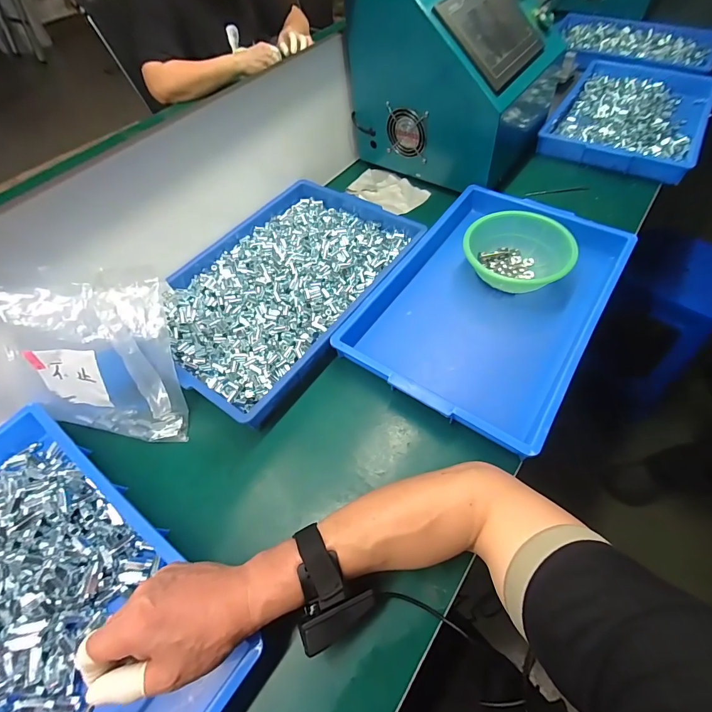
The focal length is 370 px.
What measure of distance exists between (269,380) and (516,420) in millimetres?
319

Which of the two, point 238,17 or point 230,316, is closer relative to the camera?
point 230,316

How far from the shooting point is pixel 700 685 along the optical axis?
0.542 feet

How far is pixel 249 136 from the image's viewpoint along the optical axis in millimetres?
621

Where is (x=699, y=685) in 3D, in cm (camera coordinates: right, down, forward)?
(16.8, 16.1, 16.5)

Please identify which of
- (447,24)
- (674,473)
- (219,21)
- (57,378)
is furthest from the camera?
(219,21)

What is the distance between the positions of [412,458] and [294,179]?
0.562 meters

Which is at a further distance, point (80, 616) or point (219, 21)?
point (219, 21)

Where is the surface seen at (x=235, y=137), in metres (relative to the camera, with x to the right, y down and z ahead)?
(-0.191, -0.350, 0.606)

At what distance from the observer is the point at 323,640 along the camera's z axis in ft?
1.064

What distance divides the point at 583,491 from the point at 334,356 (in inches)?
45.90

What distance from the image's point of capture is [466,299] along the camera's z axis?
55.9cm

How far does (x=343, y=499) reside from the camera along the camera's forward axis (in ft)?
1.389

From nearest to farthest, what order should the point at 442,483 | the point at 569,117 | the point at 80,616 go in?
the point at 442,483
the point at 80,616
the point at 569,117

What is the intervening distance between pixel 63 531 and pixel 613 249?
0.810 metres

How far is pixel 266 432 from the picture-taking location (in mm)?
486

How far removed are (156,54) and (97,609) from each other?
1.270 meters

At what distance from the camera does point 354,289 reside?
1.862 feet

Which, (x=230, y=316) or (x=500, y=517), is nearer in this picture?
(x=500, y=517)

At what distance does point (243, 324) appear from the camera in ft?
1.789

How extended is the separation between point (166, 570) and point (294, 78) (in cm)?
70.7

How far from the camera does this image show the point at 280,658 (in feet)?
1.177

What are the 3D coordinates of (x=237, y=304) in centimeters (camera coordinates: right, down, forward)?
(-17.5, -7.6, 56.5)
